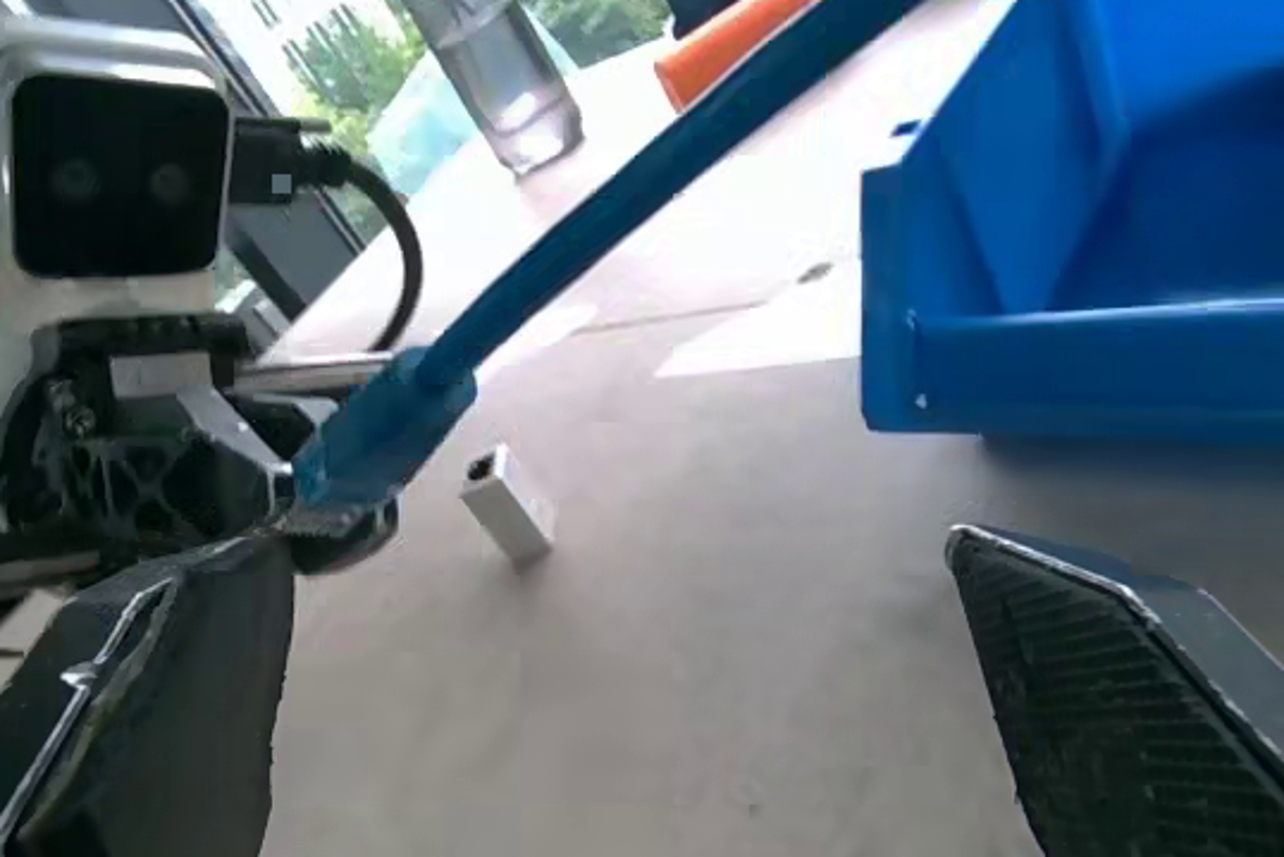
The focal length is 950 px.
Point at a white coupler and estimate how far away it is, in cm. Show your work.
Pixel: (504, 500)
Edges: (475, 461), (545, 555)
Size in the image = √((545 − 475)² + (555 − 461)²) = 117 px
Physical size ≈ 4.1 cm
Depth = focal length × physical size ÷ size in the image = 950 × 4.1 ÷ 117 = 33.3 cm
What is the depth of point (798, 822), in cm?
19.4
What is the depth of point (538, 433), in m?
0.390
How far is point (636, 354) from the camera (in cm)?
39.5
